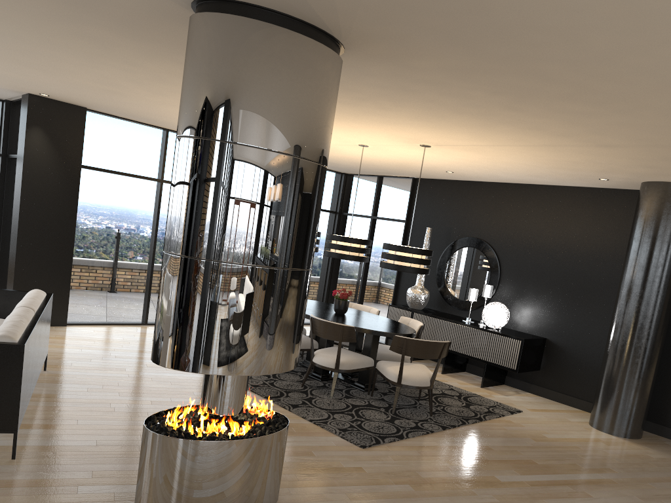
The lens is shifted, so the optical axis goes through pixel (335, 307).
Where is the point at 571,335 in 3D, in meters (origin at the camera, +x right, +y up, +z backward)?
(2.98, -0.36, -7.32)

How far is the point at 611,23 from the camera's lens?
2.37 m

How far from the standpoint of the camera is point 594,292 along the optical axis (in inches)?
281

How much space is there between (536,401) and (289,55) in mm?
5730

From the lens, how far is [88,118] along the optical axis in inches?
283

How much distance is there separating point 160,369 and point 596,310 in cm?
519

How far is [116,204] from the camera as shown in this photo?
7.64m

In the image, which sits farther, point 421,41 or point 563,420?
point 563,420

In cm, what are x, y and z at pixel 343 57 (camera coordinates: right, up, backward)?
(4, 147, -340)

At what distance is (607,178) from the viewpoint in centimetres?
633

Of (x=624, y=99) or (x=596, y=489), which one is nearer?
(x=624, y=99)

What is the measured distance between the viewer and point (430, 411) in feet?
19.3

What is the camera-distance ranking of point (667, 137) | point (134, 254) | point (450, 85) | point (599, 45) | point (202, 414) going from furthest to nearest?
1. point (134, 254)
2. point (667, 137)
3. point (450, 85)
4. point (202, 414)
5. point (599, 45)

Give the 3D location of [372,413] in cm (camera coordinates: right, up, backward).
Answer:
(36, -105, -570)

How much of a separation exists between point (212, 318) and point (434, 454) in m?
2.70

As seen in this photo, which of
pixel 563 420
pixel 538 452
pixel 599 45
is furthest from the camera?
pixel 563 420

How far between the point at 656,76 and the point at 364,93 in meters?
1.95

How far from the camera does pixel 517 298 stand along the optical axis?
7852 mm

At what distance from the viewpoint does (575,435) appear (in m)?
6.08

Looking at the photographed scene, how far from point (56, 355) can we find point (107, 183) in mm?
2573

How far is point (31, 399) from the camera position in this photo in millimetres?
4713

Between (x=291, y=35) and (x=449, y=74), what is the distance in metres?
1.05

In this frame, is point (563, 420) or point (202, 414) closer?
point (202, 414)
